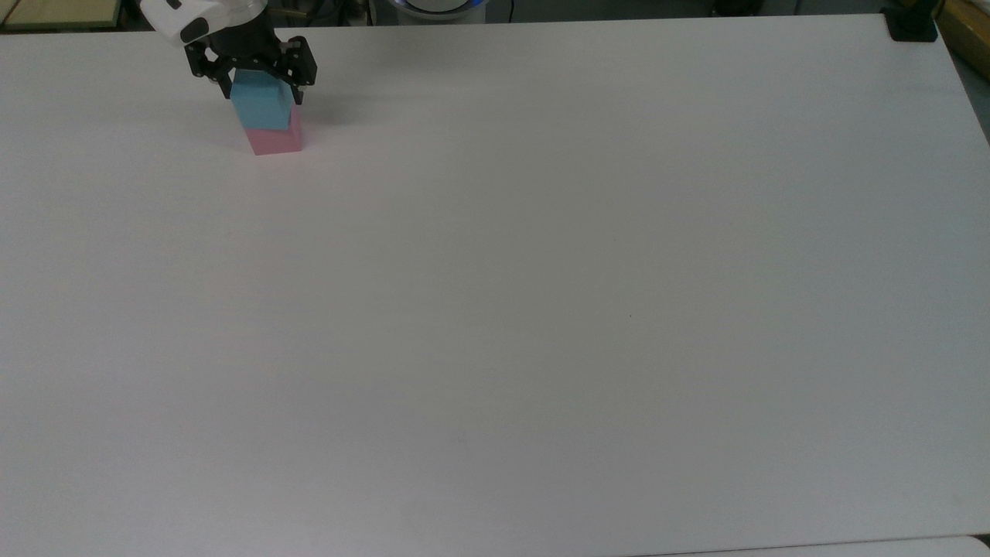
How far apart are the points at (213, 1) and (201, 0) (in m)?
0.012
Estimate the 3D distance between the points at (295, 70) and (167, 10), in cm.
18.6
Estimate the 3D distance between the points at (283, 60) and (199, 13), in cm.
15.6
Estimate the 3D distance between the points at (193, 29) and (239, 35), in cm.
5.7
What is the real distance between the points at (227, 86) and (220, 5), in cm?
20.0
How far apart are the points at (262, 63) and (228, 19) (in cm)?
9.8
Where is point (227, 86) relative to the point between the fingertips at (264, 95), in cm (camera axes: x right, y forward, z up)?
-4.2, -1.6, 0.8
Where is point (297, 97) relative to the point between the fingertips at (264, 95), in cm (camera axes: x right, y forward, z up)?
4.9, -1.7, -0.6
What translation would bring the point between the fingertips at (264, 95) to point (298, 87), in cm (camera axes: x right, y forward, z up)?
5.4, -2.8, 0.3
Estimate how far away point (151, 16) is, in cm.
71.7
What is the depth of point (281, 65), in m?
0.861
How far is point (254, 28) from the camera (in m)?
0.775
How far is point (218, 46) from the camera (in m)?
0.789
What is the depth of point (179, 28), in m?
0.711
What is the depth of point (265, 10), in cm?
78.7
